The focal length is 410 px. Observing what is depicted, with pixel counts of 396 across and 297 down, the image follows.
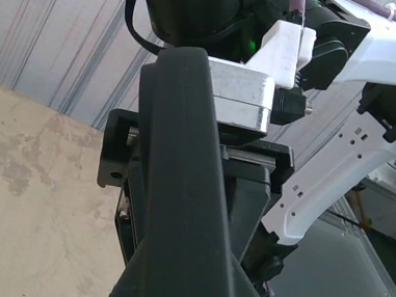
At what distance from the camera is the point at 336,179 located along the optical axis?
506mm

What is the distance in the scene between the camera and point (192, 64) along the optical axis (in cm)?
8.9

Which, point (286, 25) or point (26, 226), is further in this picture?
point (26, 226)

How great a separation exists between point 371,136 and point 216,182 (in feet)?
1.49

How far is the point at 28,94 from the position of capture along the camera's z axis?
759 mm

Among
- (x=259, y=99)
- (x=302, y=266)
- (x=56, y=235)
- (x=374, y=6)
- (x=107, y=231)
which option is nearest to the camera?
(x=259, y=99)

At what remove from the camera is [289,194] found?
542 mm

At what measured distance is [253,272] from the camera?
1.867 ft

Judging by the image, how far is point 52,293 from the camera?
1.532 ft

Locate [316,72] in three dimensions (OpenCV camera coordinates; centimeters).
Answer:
(7.9, -5.1, 27.2)

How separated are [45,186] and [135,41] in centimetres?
30.8

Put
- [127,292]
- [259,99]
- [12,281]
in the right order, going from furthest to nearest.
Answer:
[12,281]
[259,99]
[127,292]

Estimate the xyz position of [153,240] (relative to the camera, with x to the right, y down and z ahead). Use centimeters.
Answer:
(-0.7, 1.4, 6.4)

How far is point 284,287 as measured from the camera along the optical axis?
0.74 metres

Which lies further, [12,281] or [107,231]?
[107,231]

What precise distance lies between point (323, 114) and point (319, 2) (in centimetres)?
56.7

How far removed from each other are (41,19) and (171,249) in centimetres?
70.9

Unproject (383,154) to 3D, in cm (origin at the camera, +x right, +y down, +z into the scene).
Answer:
(21.0, 0.6, 47.4)

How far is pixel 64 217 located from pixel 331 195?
352mm

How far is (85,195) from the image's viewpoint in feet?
1.99

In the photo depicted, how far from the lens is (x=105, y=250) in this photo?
557 mm

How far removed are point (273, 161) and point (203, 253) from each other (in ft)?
0.52

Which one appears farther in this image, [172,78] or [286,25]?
[286,25]
